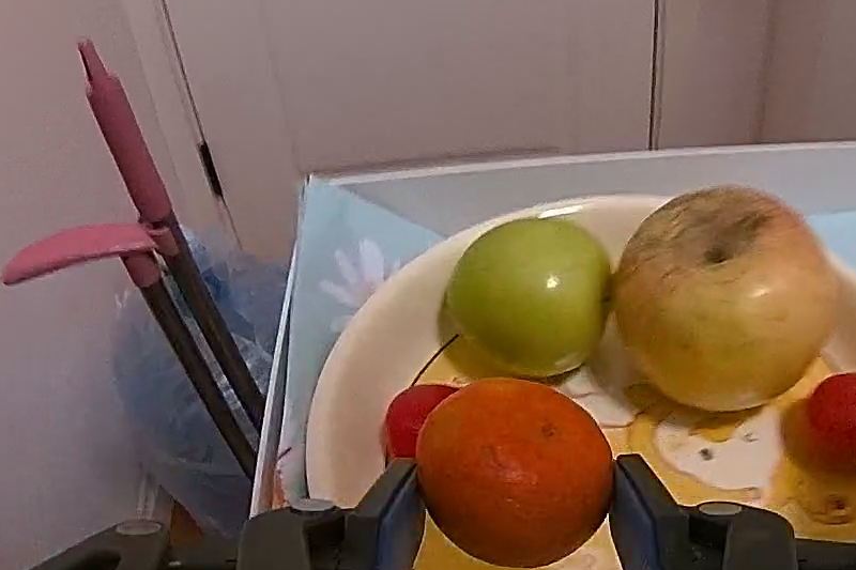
How wide is the large yellow apple at (722, 286) from the gripper's point of view?
Answer: The estimated width of the large yellow apple at (722, 286) is 6.9 cm.
distance camera the large yellow apple at (722, 286)
Answer: The distance between the lens and the large yellow apple at (722, 286) is 22.7 cm.
The cream plate at (396, 339) and the pink-handled implement at (110, 107): which is further from the camera?
Answer: Between the cream plate at (396, 339) and the pink-handled implement at (110, 107), the greater distance from the camera belongs to the pink-handled implement.
